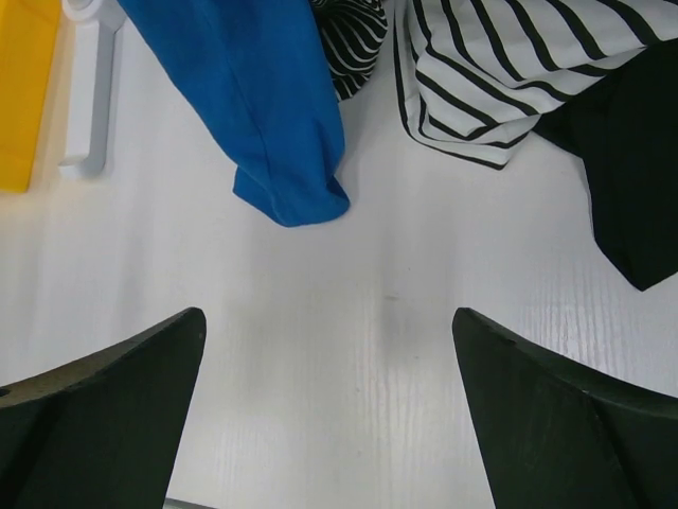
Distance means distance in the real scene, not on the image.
Q: Please estimate how far the point at 442,472 lies from the point at 587,119.
A: 9.9 in
Q: Estimate depth: the point at 587,119.
A: 10.2 in
Q: Find the depth of the point at 531,404.
A: 3.6 in
Q: depth of the point at 674,395
A: 9.9 in
